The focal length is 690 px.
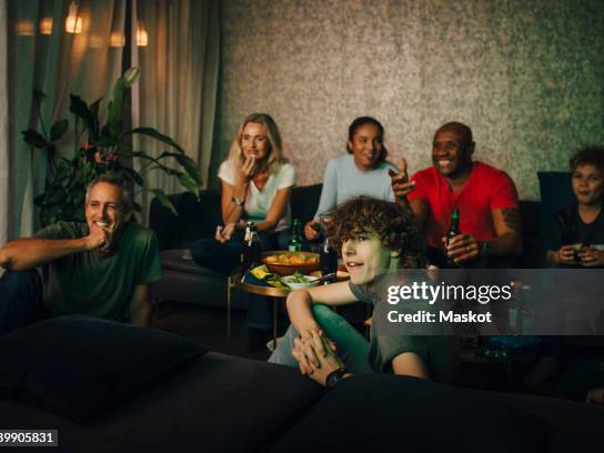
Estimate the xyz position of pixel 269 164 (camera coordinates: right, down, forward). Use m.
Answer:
(-0.18, -0.34, 3.78)

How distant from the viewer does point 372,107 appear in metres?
4.51

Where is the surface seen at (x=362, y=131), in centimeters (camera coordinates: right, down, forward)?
(32, -50, 363)

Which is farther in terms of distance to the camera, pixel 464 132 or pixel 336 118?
pixel 336 118

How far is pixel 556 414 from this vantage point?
156cm

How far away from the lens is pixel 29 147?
3387mm

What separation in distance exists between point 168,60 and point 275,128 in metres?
1.20

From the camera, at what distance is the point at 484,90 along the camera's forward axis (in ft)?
13.8

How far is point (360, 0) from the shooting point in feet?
14.6

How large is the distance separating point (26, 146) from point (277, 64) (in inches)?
77.2

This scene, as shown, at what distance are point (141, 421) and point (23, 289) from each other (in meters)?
1.13

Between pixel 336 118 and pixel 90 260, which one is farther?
pixel 336 118

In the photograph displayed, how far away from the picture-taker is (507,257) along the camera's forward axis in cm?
333

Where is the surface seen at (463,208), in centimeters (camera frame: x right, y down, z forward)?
(81, -9, 343)

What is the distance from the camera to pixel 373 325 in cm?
164

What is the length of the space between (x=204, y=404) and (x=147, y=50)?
3.25m

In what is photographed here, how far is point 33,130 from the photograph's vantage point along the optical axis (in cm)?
336

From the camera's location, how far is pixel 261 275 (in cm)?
285

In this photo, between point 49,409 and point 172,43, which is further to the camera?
point 172,43

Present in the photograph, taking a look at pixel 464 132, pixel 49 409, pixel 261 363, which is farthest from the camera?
pixel 464 132

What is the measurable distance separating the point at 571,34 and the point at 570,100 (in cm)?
38

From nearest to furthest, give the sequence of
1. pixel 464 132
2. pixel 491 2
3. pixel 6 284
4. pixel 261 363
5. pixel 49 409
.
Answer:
pixel 49 409 → pixel 261 363 → pixel 6 284 → pixel 464 132 → pixel 491 2

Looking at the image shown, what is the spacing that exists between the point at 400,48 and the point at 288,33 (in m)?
0.81
